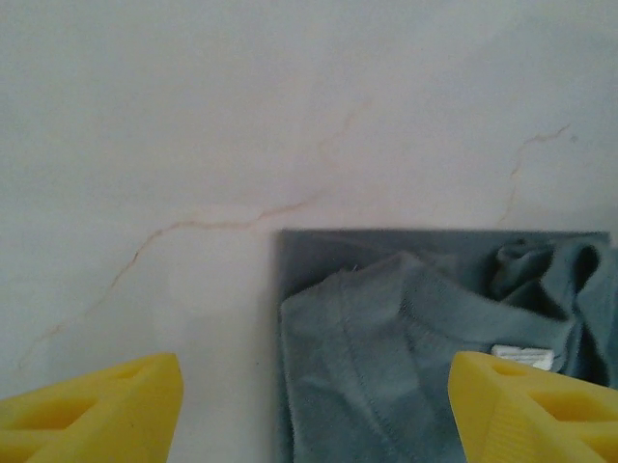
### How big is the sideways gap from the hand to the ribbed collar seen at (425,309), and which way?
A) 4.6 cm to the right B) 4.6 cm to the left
A) 4.6 cm to the right

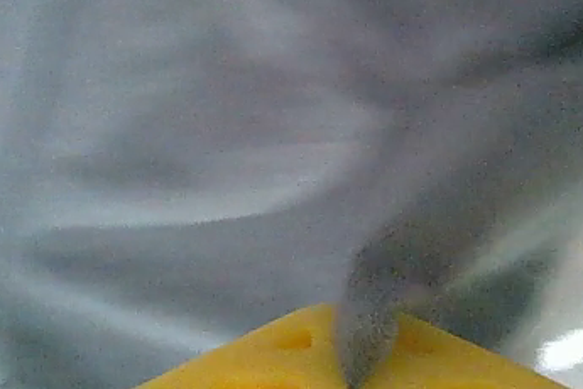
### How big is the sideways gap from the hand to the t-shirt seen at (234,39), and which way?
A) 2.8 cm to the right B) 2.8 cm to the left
B) 2.8 cm to the left

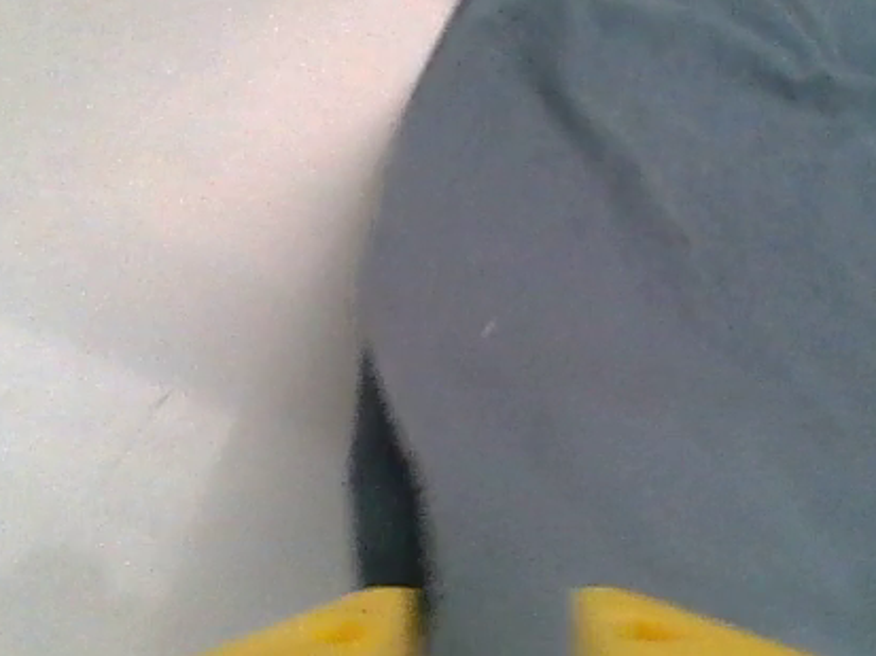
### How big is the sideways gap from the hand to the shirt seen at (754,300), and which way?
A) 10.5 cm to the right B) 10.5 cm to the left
A) 10.5 cm to the right

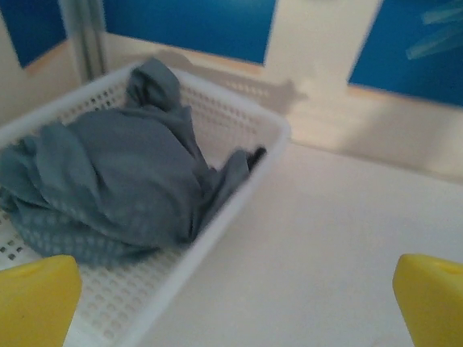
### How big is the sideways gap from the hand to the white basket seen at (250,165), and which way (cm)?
1.8 cm to the right

